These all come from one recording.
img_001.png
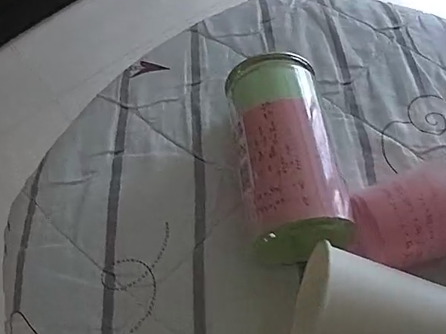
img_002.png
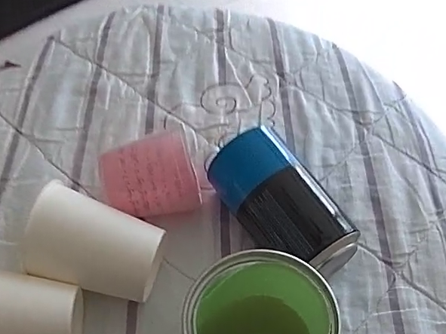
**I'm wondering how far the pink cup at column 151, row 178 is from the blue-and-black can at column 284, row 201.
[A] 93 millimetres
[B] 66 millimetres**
[A] 93 millimetres

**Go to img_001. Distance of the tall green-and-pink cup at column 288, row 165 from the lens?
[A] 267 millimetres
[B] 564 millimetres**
[A] 267 millimetres

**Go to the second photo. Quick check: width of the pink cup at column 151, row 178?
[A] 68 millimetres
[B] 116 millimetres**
[A] 68 millimetres

